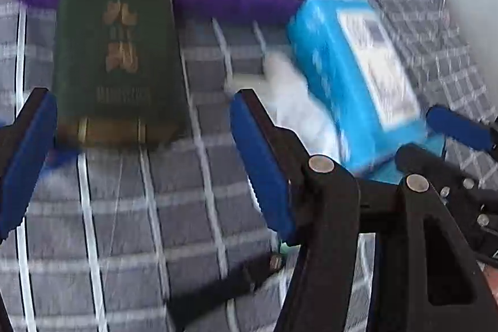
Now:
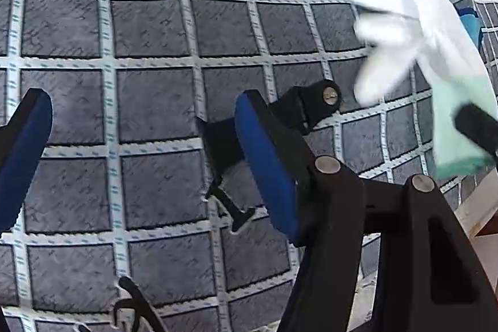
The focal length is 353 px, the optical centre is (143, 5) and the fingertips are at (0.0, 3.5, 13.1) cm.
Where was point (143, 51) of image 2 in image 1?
[120, 251]
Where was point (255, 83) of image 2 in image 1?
[210, 265]
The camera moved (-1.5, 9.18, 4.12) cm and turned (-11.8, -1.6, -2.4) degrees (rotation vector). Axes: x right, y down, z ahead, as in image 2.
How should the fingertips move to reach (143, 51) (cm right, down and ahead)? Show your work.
Same point in image 1: (120, 251)
Lens distortion: too large to triangulate
Depth ≈ 16.7 cm
Right of the camera = (x - centre x) · depth / focal length = (143 - 143) · 16.7 / 353 = 0.0 cm
Down from the camera = (y - centre y) · depth / focal length = (51 - 5) · 16.7 / 353 = 2.2 cm
From the fingertips = (right, down, depth) - fingertips = (0.0, 2.2, 16.7) - (0.0, 3.5, 13.1) = (0.0, -1.3, 3.6) cm
Would closing now pinch that exact spot? no
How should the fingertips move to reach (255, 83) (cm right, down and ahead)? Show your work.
Same point in image 1: (210, 265)
Lens distortion: too large to triangulate
Depth ≈ 17.4 cm
Right of the camera ≈ 5.9 cm
Down from the camera ≈ 4.1 cm
From the fingertips = (right, down, depth) - fingertips = (5.9, 4.1, 17.4) - (0.0, 3.5, 13.1) = (5.9, 0.6, 4.3) cm
Would closing now pinch that exact spot? no
